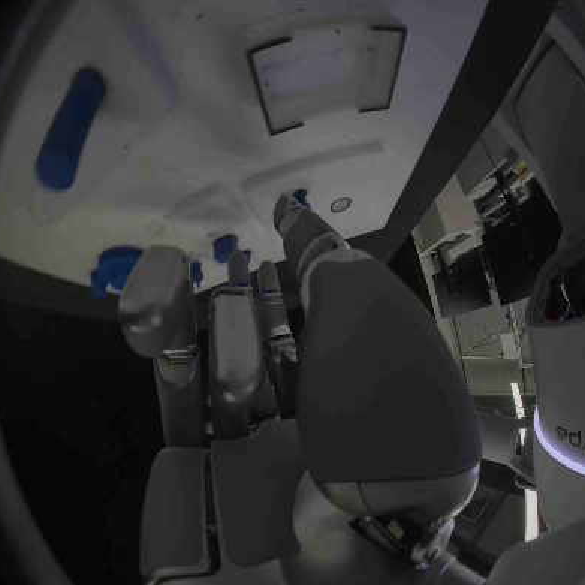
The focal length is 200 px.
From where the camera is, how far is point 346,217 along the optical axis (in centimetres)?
22.8

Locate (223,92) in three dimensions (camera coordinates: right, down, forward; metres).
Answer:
(-0.037, -0.081, 0.081)

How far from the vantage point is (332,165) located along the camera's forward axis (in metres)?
0.141

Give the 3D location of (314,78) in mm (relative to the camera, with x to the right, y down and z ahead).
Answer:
(8, -77, 71)

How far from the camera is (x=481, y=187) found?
69.3cm

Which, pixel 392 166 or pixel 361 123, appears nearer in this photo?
pixel 361 123

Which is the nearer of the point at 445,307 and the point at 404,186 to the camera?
the point at 404,186

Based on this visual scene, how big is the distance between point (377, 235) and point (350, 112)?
259 mm

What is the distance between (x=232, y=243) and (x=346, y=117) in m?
0.132

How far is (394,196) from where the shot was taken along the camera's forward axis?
21.4 centimetres

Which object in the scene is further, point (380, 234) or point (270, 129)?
point (380, 234)

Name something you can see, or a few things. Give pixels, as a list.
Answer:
- board [186, 90]

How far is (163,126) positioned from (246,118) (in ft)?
0.150

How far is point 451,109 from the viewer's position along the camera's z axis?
0.106m

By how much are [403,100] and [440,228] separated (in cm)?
149.4

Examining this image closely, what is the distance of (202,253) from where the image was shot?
0.687 feet

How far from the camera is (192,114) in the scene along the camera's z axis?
85 millimetres

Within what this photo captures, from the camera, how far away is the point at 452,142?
141 millimetres
